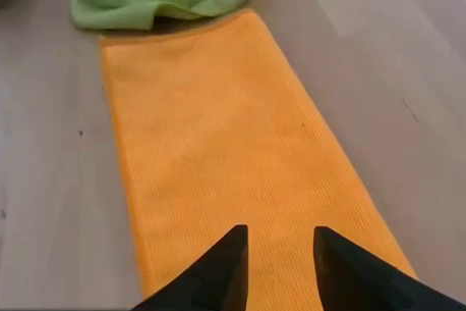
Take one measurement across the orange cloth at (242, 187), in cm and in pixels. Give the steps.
Real size: about 15.3 cm
Endpoints: (137, 250), (332, 135)
Size in pixels = sqrt((332 - 137)^2 + (250 - 135)^2) = 226 px
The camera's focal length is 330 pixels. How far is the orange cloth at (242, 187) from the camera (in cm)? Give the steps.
Distance from the camera = focal length * real size / size in pixels = 330 * 15.3 / 226 = 22.3 cm
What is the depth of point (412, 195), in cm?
22.3
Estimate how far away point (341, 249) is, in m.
0.086
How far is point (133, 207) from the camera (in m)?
0.215
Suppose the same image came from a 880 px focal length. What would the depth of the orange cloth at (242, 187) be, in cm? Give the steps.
Distance from the camera = focal length * real size / size in pixels = 880 * 15.3 / 226 = 59.6 cm
